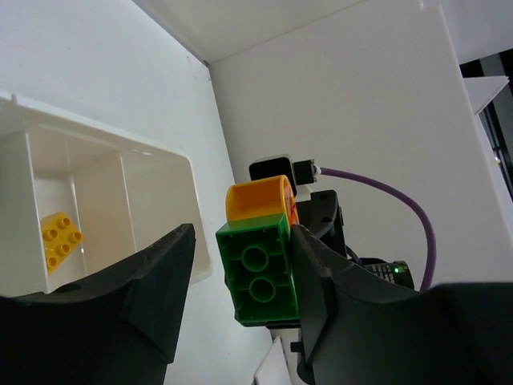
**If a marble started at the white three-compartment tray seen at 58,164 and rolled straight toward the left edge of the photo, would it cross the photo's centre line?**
no

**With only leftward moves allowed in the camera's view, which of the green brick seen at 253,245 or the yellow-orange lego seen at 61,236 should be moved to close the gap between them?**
the green brick

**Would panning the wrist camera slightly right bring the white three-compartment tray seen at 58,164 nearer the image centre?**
no

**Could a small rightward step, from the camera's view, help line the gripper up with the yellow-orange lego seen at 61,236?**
no

